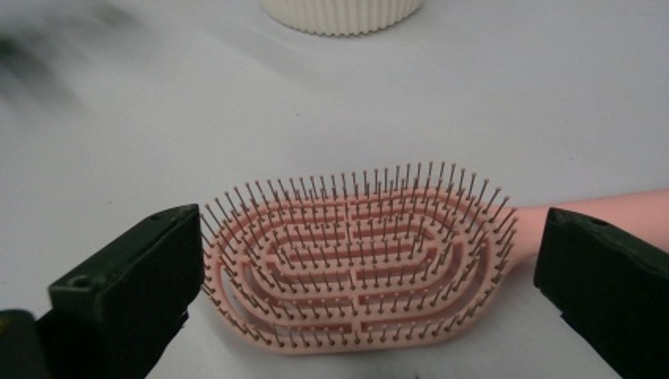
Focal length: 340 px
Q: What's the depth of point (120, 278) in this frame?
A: 6.0 cm
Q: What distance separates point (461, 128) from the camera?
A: 19.3 cm
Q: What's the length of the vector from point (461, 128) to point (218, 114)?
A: 15.1 cm
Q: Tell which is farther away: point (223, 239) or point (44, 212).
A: point (44, 212)
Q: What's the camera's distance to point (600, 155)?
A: 17.2 cm
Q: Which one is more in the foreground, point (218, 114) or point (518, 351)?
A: point (518, 351)
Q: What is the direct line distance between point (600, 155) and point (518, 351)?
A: 11.2 cm
